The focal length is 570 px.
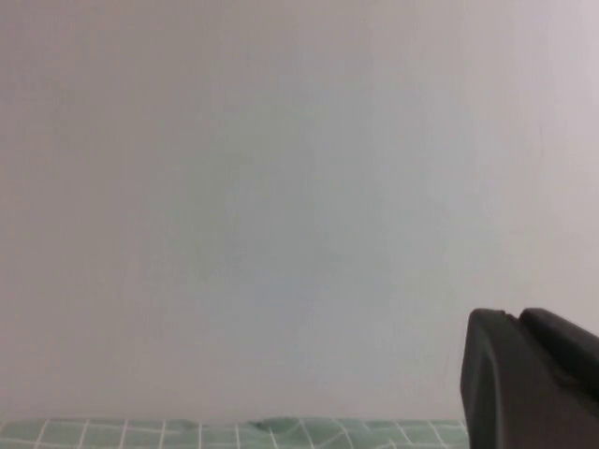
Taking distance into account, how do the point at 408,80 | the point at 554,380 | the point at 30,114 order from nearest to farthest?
the point at 554,380, the point at 30,114, the point at 408,80

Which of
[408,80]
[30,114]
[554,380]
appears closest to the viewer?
[554,380]

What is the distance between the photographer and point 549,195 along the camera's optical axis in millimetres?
776

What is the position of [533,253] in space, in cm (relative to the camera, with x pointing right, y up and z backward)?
(32.9, -3.1, -78.5)

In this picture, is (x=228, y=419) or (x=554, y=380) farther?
(x=228, y=419)

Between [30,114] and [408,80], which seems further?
[408,80]

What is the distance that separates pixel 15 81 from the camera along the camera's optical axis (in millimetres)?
653

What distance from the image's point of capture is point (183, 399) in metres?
0.74

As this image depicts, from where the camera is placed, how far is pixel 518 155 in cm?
76.0

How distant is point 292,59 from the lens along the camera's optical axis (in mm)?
694

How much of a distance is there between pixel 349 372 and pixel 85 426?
0.34m

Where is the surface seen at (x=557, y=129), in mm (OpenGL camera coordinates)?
(352, 136, -762)

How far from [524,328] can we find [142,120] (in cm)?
63.7

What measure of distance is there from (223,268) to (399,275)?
0.770 ft

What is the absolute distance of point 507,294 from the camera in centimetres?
78.9

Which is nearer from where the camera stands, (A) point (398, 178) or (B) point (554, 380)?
(B) point (554, 380)

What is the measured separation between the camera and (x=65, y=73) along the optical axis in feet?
2.16

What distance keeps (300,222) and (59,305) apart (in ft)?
1.03

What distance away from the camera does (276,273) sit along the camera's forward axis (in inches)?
28.98

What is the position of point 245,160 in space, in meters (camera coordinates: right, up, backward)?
(-0.059, 0.089, -0.708)

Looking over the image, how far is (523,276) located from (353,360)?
10.34 inches

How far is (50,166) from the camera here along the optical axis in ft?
2.21

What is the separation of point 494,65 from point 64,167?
1.806ft
